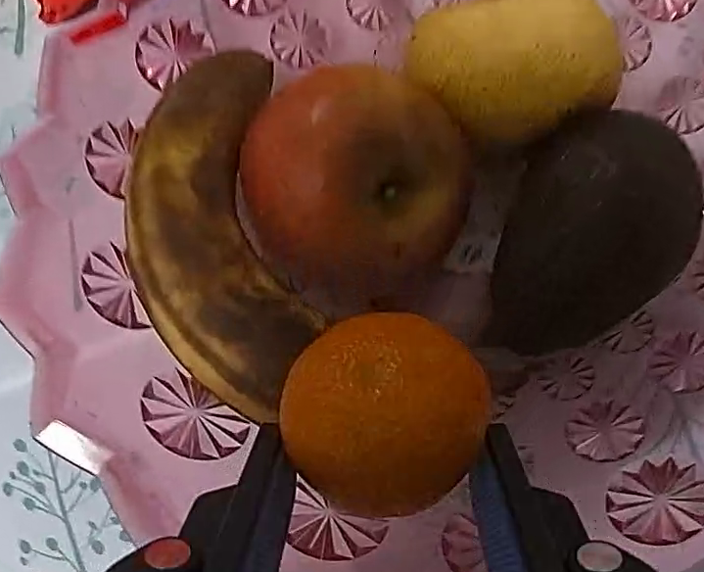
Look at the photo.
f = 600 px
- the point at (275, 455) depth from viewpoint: 4 in
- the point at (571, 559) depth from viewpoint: 3 in
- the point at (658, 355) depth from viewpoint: 7 in
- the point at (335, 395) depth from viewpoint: 4 in
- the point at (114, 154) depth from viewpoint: 7 in
